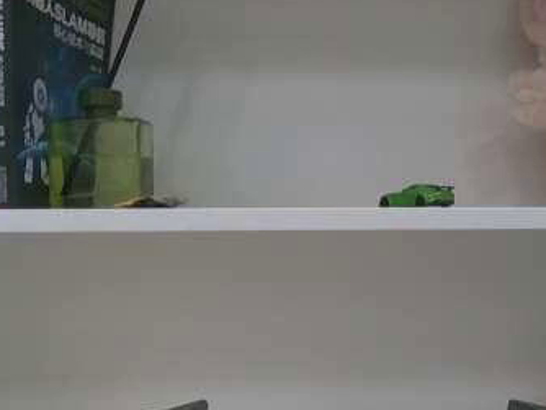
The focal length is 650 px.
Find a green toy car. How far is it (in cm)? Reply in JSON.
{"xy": [417, 195], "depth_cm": 62.5}
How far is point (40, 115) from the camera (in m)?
0.596
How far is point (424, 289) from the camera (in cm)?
78.3
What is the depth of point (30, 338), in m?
0.753
